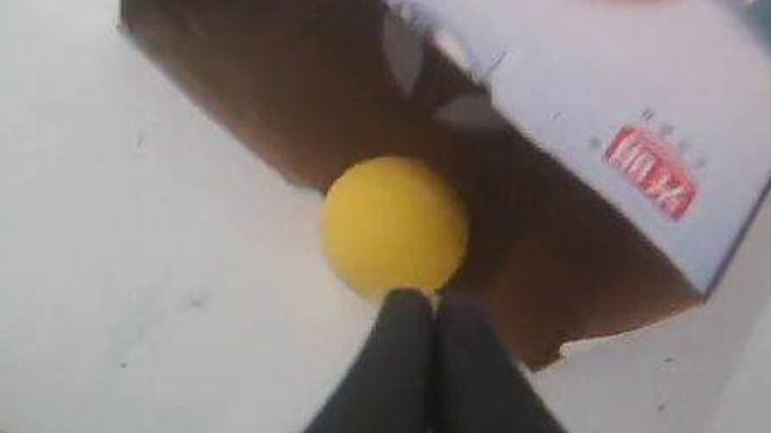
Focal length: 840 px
offset from gripper axis to the box at (579, 0): right by 4.7 centimeters and up by 2.7 centimeters
the ball left-right relation to gripper: left
axial distance tip to the box at (579, 0): 18.0 centimeters
